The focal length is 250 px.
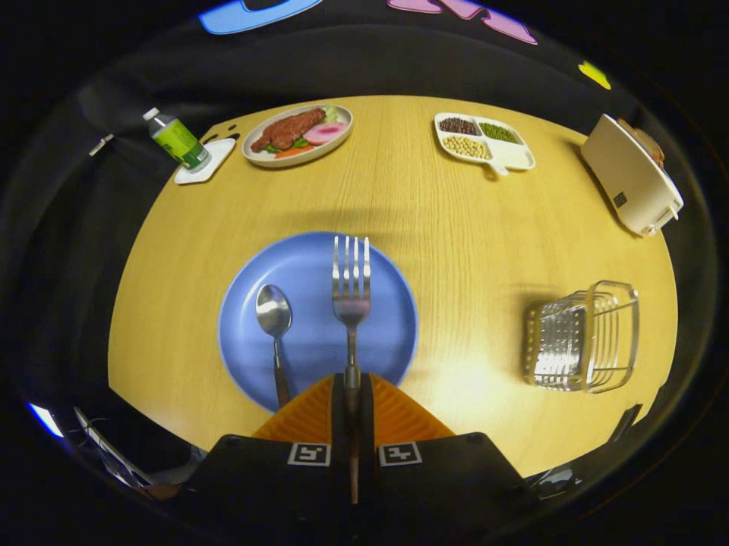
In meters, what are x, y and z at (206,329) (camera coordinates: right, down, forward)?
(-0.200, 0.081, 0.263)

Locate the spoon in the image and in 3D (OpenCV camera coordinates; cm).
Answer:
(273, 318), at (-9.3, 5.4, 24.1)

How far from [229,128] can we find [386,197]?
543 millimetres

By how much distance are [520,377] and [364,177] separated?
13.32 inches

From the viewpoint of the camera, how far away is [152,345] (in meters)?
0.269

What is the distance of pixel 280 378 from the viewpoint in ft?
0.702

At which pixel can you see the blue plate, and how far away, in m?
(387, 334), 0.226 m

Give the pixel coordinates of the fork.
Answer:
(351,292)

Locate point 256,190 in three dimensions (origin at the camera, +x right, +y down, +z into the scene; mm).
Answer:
(-169, -152, 348)

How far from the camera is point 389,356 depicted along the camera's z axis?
0.216 m

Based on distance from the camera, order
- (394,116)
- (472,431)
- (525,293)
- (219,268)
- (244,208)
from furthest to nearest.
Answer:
(394,116), (244,208), (219,268), (525,293), (472,431)

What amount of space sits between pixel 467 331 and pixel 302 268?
0.612ft

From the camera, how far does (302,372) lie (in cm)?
22.1

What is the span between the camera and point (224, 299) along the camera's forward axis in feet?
0.755

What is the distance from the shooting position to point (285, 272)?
0.264 metres

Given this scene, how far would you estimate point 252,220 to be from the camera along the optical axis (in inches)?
12.67

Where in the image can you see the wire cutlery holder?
(584,337)

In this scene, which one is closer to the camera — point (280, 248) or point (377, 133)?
point (280, 248)

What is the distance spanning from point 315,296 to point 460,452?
21.7 centimetres

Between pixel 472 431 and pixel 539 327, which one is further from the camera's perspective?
pixel 539 327

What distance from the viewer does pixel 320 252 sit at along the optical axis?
0.265 meters
